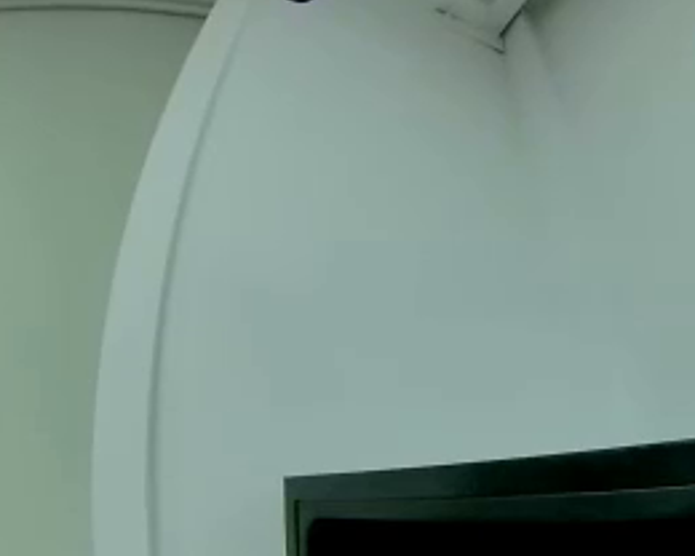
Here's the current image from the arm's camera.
Is the point at x=207, y=332 nearer to the point the photo was taken from than the point at x=527, y=73?
a. No
b. Yes
b
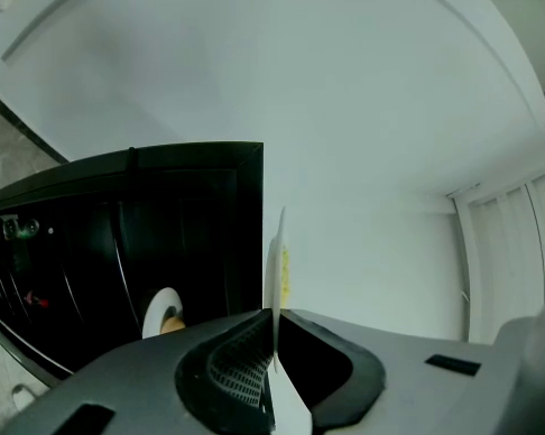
Is the point at x=299, y=81 nearer to the point the photo was taken from than the point at x=354, y=147?
a. No
b. Yes
b
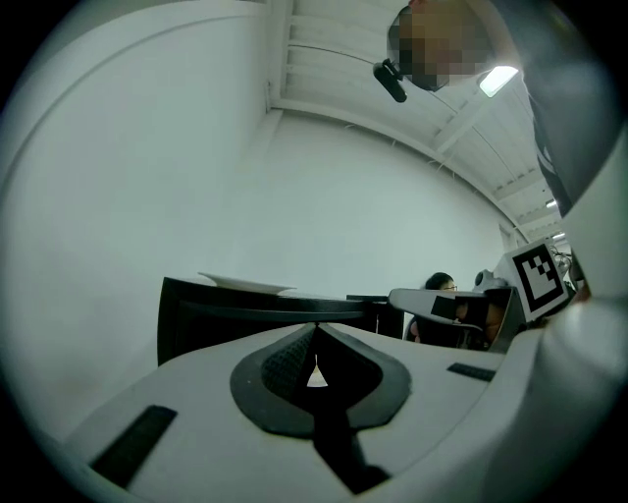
Is the point at x=331, y=164 nearer to the point the photo was taken from than the point at x=205, y=234?
a. Yes
b. No
b
